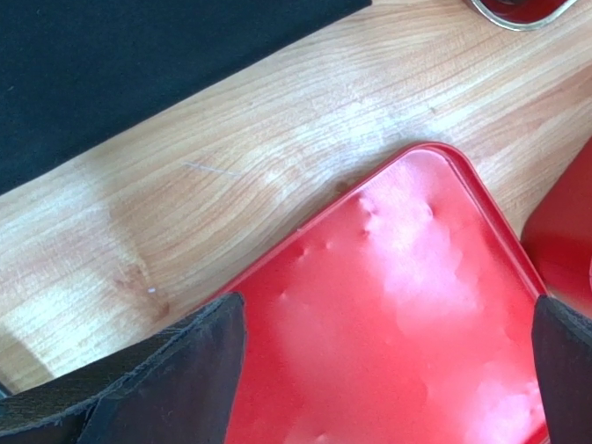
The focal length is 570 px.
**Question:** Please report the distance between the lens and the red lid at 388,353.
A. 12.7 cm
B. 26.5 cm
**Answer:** B

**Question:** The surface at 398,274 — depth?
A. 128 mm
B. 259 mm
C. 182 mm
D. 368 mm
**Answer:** B

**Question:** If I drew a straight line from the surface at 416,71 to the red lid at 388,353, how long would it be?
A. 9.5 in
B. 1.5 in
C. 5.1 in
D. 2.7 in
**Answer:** C

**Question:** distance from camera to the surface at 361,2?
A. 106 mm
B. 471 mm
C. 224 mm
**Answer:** C

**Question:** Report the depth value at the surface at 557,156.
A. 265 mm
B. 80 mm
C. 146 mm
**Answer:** A

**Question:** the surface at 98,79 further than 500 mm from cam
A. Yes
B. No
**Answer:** B

